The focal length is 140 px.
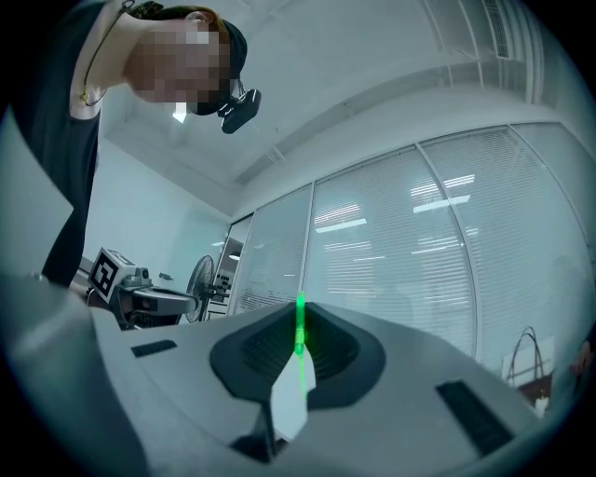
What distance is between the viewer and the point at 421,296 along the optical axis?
0.56 meters

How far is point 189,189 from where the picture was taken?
2.17 meters

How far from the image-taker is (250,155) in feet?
7.68

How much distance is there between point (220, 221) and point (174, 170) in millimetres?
1352

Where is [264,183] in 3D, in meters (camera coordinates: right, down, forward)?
(-0.631, -0.913, 2.387)

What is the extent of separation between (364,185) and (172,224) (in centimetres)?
273.5

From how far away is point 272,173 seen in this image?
2.36 m

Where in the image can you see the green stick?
(300, 327)

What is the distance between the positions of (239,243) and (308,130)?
2.44 meters

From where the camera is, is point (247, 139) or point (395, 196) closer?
point (395, 196)

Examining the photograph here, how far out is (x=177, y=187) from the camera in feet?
6.50

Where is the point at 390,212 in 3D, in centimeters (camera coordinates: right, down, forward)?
(62.2, -15.2, 85.6)

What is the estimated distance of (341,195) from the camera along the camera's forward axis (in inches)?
47.35

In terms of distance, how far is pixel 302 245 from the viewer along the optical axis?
122.2cm

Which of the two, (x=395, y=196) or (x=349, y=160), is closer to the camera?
(x=395, y=196)

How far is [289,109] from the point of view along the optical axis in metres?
1.62

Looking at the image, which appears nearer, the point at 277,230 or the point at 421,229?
the point at 421,229

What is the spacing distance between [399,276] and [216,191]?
10.439ft
